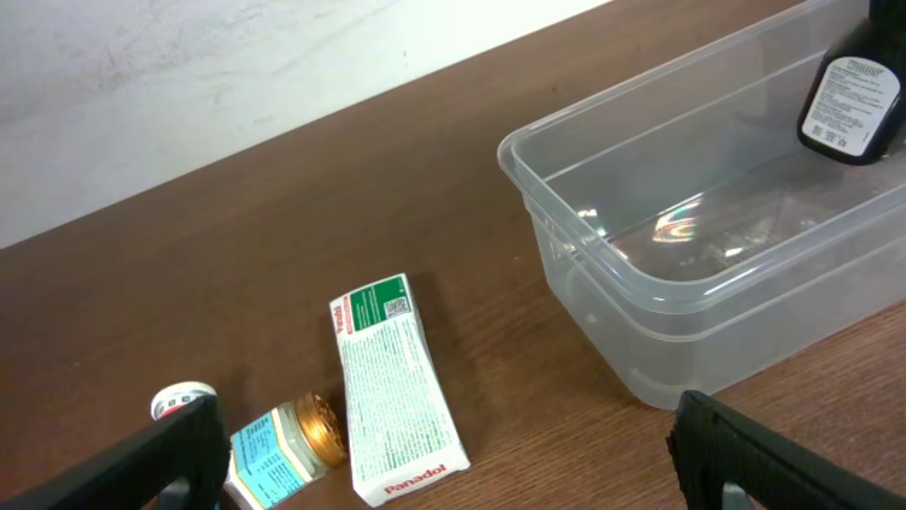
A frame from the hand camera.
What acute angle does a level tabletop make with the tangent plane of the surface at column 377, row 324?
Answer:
1 degree
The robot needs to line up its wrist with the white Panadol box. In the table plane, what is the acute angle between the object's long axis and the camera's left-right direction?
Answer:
73 degrees
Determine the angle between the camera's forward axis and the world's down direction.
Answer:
48 degrees
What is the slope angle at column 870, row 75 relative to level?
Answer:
85 degrees
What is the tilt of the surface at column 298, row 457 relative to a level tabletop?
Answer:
58 degrees
